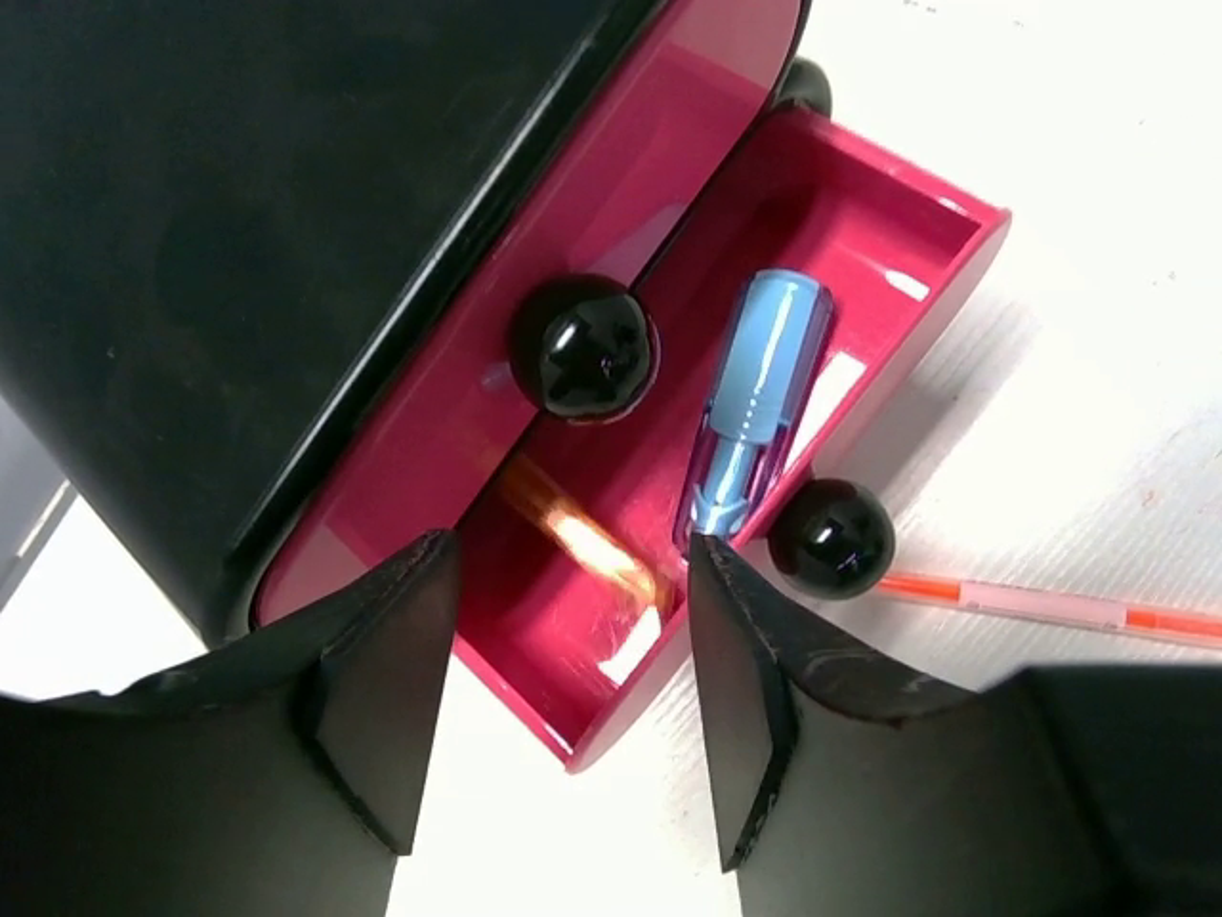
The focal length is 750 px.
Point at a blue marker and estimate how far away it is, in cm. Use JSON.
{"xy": [753, 411], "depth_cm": 20.4}
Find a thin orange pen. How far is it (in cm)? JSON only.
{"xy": [1066, 610], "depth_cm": 24.5}
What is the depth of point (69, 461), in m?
0.16
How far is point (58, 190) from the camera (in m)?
0.16
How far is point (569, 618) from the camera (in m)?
0.22
